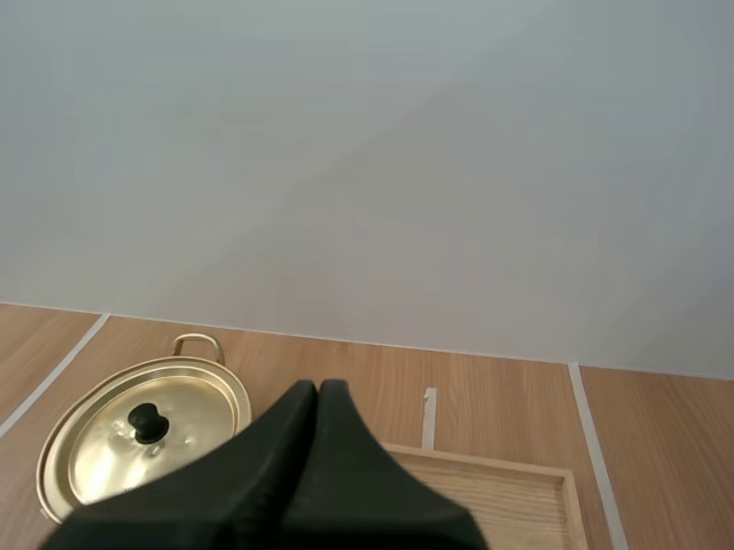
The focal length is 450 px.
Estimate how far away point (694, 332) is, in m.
0.47
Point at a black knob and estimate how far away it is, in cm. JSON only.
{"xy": [151, 426], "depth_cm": 36.7}
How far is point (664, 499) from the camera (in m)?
0.40
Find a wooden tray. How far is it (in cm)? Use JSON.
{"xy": [523, 504], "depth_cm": 39.1}
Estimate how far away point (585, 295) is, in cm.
46.4
